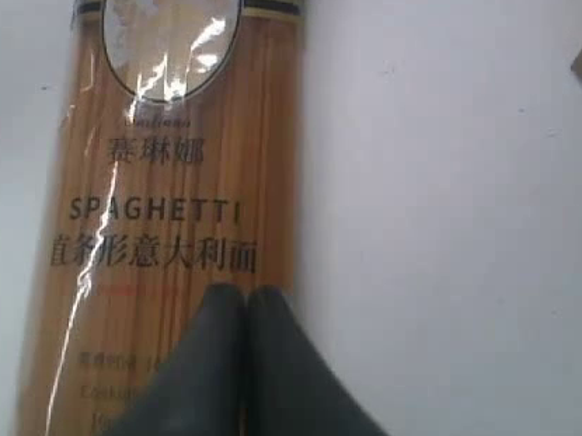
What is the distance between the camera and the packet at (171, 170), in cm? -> about 22.9 cm
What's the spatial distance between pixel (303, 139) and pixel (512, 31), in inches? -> about 3.4 in
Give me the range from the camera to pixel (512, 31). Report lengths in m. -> about 0.254 m
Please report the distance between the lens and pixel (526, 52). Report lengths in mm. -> about 251 mm
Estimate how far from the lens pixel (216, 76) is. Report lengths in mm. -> about 235 mm
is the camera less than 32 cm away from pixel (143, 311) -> yes
